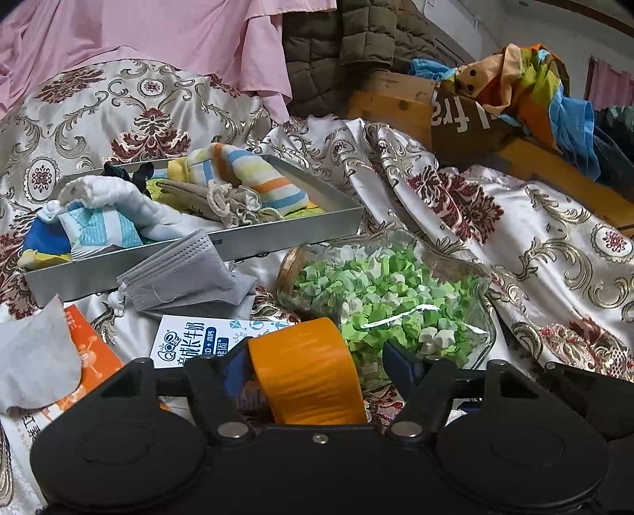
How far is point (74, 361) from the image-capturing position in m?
0.096

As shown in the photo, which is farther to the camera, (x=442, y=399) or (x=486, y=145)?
(x=486, y=145)

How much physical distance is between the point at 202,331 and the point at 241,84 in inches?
28.45

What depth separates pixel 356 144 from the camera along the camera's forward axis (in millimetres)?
526

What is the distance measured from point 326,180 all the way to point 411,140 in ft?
0.680

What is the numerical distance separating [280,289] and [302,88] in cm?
68.9

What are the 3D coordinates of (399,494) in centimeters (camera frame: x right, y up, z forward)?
(1.4, -4.1, 4.2)

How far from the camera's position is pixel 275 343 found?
0.129m

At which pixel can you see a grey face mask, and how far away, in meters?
(182,273), 0.167 meters

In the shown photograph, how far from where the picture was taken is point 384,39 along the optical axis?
1.812 ft

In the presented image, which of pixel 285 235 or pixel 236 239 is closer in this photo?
pixel 236 239

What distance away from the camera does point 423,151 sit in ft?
1.678

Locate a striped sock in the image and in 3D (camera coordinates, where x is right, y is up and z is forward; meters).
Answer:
(253, 174), at (-0.077, 0.114, 0.324)

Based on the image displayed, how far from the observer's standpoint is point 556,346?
238 mm

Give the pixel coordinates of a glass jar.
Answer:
(396, 293)

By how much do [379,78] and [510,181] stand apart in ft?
1.515

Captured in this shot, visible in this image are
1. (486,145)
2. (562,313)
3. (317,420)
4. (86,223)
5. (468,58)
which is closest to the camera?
(317,420)

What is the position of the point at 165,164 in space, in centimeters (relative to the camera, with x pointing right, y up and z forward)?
(-24.3, 17.0, 39.8)

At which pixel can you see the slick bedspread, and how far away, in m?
[555,253], 0.315 m

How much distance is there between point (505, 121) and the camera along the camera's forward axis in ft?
1.397

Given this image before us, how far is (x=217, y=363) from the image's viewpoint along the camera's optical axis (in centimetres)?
9.9

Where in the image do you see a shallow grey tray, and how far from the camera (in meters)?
(277,234), 0.277 meters
